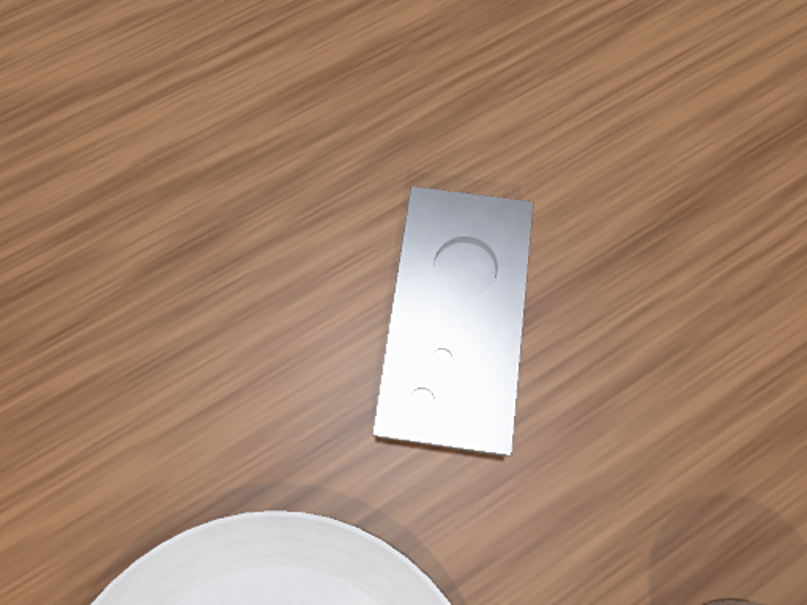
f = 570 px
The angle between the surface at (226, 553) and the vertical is 61°.
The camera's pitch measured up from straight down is 16°.
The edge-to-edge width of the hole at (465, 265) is 4 centimeters.
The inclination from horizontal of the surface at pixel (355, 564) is 29°.
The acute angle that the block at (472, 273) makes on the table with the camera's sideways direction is 82°.
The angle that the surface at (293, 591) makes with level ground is 0°.
